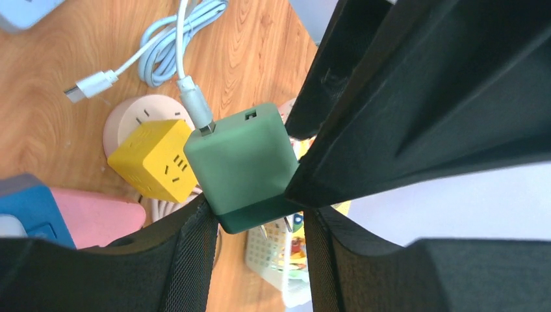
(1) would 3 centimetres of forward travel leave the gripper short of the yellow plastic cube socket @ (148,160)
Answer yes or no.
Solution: Yes
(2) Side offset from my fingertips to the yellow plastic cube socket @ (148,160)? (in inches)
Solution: Left by 4 inches
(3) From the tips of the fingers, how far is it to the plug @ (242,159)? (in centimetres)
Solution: 5 centimetres
